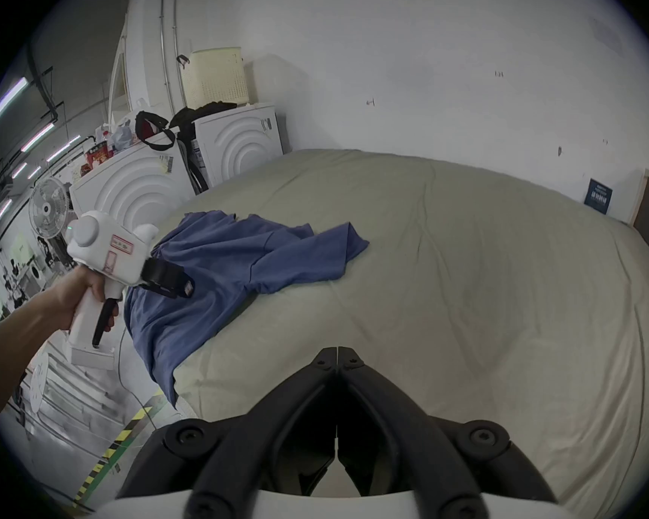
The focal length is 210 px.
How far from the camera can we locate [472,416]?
142 mm

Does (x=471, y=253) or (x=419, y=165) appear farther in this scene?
(x=419, y=165)

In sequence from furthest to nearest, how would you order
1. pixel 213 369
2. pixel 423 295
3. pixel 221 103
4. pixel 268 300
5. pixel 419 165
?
pixel 221 103
pixel 419 165
pixel 268 300
pixel 423 295
pixel 213 369

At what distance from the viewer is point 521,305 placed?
216 mm

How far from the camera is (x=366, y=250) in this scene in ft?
1.196

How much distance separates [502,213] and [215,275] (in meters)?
0.660

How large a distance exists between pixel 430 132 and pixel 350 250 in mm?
915

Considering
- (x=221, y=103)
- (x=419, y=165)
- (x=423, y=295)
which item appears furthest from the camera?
(x=221, y=103)

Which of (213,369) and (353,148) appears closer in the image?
(213,369)

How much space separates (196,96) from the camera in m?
0.920

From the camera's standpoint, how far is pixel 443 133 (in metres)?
0.807

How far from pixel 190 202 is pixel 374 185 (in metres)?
0.721

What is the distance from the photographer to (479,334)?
208 mm

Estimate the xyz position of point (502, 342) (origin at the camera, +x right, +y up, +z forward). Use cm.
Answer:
(22.0, -10.4, 18.9)

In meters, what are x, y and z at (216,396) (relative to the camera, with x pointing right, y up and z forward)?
(-0.130, -0.162, 0.199)

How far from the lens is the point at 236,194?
710 mm

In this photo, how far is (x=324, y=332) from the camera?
256 mm

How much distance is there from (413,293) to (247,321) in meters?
0.237

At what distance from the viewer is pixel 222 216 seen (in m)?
0.555

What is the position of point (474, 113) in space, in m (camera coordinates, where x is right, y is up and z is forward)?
(0.673, 0.674, 0.661)

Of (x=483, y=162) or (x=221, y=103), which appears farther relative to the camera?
(x=221, y=103)

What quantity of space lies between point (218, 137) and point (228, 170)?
0.644 ft

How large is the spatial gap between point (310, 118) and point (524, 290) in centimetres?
141.0
